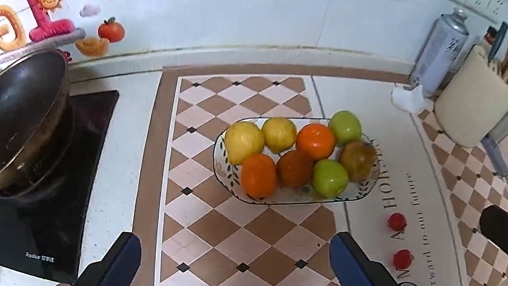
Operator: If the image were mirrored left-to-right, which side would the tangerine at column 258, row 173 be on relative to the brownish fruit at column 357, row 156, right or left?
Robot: Right
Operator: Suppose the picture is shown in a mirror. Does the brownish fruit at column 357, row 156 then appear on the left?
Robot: Yes
